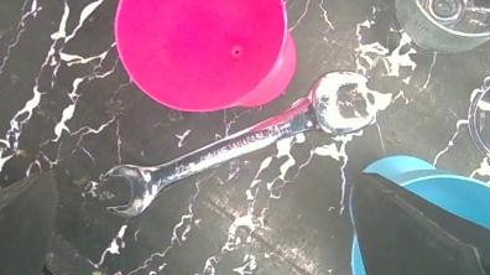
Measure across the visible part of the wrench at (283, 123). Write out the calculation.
Real size ≈ 20.0 cm
Edge pixels: (129, 183), (370, 91)
Apparent size = √((370 − 129)² + (183 − 91)²) = 258 px
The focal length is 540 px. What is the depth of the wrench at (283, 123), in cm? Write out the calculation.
Distance = focal length × real size / apparent size = 540 × 20.0 / 258 = 41.9 cm
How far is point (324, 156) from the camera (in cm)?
40.6
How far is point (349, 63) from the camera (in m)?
0.402
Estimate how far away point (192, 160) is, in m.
0.425
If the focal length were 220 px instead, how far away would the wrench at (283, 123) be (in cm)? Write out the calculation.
Distance = focal length × real size / apparent size = 220 × 20.0 / 258 = 17.1 cm
